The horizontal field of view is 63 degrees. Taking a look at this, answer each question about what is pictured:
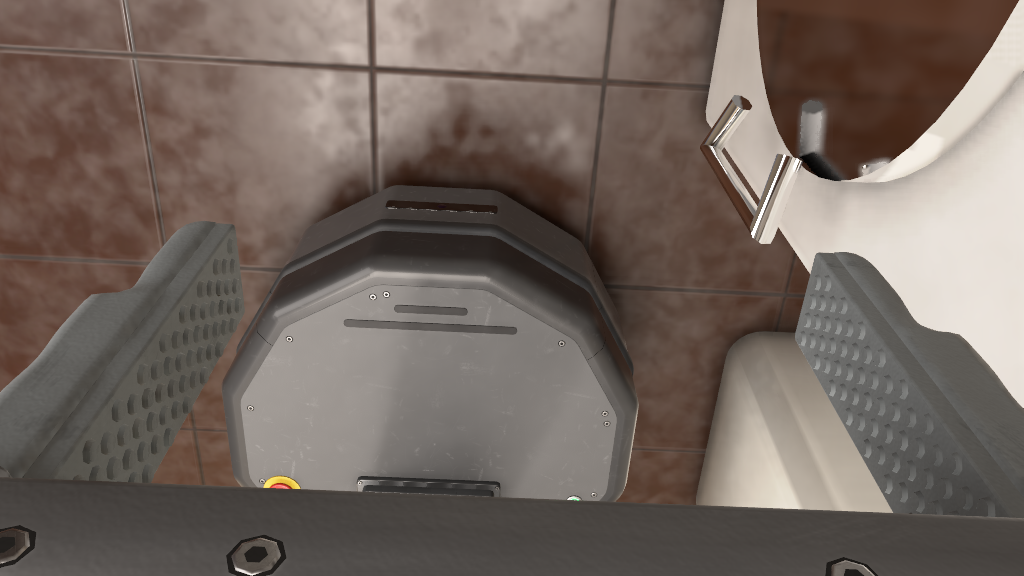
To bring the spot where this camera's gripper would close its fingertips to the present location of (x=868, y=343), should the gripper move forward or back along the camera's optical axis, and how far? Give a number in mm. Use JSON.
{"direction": "back", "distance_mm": 28}

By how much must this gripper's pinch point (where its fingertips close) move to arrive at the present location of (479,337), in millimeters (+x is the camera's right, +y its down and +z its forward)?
(-40, 58, 785)

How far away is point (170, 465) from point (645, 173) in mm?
908

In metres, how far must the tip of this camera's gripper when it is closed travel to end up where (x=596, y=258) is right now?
1.03

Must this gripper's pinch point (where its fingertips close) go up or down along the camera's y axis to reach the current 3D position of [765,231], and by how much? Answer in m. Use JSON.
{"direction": "up", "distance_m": 0.039}

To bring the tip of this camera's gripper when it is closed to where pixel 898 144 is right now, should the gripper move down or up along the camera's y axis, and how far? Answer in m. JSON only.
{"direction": "up", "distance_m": 0.085}

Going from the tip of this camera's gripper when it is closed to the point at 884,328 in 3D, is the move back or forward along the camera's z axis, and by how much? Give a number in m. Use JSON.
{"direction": "back", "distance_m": 0.029}

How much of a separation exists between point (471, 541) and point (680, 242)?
113.7 cm

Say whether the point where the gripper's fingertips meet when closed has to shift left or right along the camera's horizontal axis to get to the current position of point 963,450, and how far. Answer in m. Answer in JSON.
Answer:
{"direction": "right", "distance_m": 0.056}

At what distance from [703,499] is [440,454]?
0.53 m

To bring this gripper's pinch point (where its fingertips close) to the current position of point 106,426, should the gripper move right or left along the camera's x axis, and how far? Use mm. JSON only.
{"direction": "left", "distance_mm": 55}

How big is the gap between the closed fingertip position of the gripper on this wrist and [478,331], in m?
0.78

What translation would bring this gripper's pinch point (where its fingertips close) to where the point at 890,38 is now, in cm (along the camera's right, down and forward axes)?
(23.2, -15.4, 35.1)

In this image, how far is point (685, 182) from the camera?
113.5 cm

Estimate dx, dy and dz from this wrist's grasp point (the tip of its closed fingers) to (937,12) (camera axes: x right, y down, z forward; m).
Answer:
(0.233, -0.152, 0.296)

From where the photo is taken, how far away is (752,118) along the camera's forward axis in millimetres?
864

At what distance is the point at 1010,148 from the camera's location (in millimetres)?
428

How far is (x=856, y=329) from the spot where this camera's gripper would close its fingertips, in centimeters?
6.1

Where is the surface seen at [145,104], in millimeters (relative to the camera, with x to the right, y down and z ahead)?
(-479, -240, 1084)

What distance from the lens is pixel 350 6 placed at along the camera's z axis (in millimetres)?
1024
